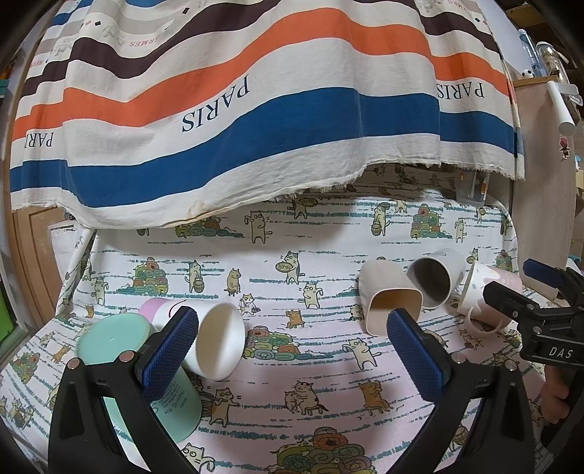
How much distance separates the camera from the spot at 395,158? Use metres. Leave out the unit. 0.296
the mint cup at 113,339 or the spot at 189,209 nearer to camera mint cup at 113,339
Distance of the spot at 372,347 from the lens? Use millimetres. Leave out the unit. 232
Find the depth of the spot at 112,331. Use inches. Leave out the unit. 4.5
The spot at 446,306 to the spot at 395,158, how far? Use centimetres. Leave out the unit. 24.9
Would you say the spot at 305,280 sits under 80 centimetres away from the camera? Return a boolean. true
